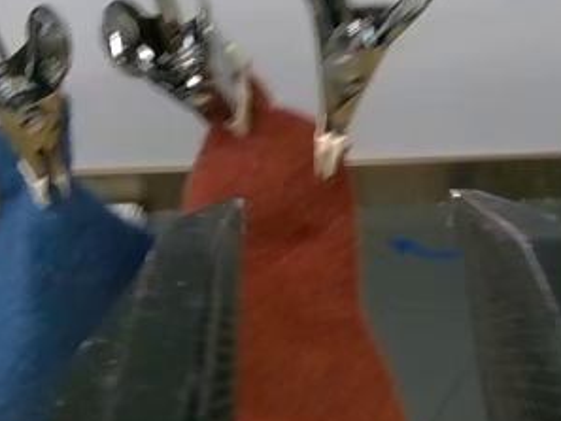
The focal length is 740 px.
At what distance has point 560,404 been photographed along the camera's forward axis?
70 mm

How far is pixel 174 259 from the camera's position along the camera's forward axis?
0.081m

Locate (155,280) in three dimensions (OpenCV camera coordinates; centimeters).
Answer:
(-1.3, 0.7, 7.8)

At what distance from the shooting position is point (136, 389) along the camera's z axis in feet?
0.217

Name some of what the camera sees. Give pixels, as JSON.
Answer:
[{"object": "end clip", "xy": [356, 38]}]

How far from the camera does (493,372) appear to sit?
0.090 metres

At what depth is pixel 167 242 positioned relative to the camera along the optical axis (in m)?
0.085

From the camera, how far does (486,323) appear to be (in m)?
0.092

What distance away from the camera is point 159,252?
8.3 centimetres

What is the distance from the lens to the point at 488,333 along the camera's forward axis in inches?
3.58
